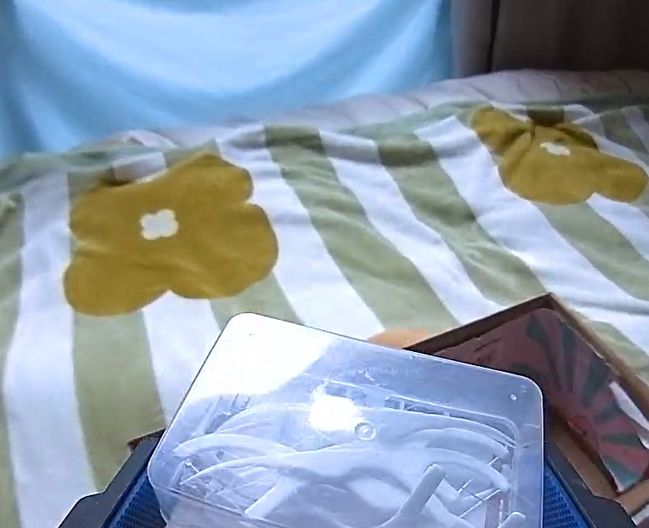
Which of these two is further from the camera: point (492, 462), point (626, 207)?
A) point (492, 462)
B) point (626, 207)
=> B)
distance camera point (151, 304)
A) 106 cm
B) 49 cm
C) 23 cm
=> B)
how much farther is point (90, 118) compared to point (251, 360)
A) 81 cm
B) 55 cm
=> A)
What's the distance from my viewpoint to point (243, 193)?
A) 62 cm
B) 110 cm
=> A)
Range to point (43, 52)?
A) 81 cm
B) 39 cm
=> A)
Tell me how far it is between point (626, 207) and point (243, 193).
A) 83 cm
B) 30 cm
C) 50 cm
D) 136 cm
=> C)
